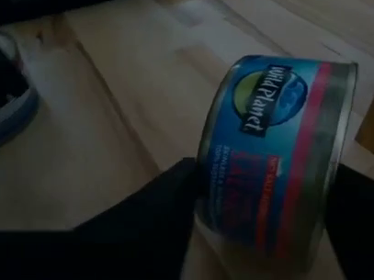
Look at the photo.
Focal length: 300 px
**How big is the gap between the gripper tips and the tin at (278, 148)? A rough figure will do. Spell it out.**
two centimetres

